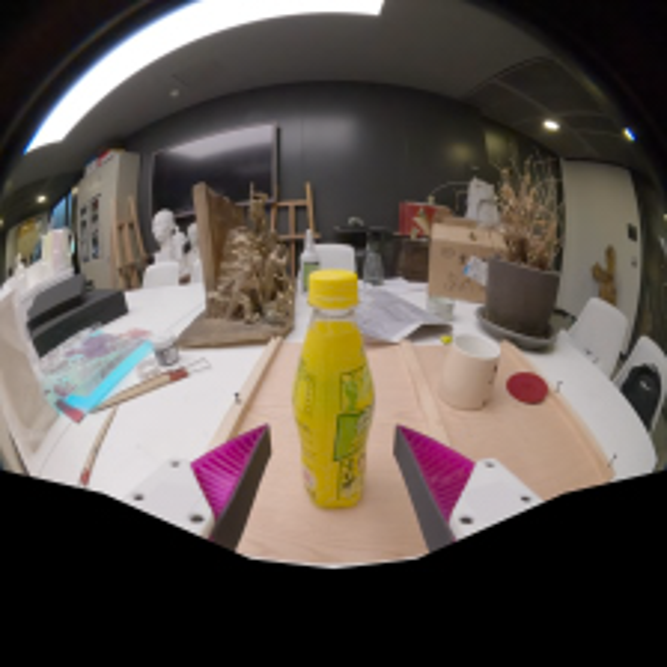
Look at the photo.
toward the yellow bottle, the camera-relative depth direction for the small cup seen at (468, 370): closer
The side of the image the small cup must move toward to reach the yellow bottle is the left.
